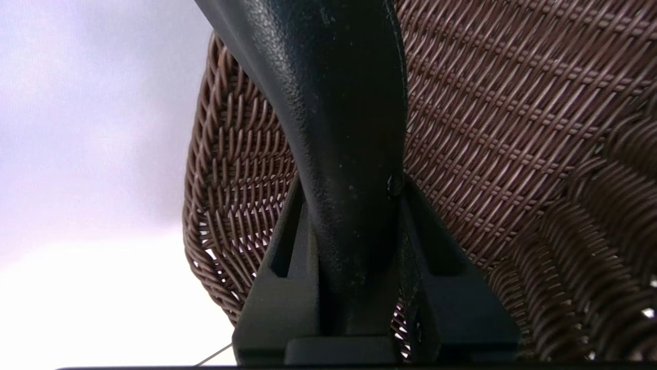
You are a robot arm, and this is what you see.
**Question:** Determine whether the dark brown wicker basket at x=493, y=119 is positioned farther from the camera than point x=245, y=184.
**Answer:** Nope

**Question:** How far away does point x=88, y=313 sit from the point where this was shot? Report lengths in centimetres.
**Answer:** Somewhere near 24.3 cm.

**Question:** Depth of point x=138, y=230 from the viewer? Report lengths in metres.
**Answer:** Approximately 0.224 m.

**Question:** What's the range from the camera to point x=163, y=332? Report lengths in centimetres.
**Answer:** Maybe 30.7 cm.

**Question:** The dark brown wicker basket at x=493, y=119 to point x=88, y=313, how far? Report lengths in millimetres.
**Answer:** 303 mm or so.

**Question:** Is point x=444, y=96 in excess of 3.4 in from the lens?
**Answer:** Yep

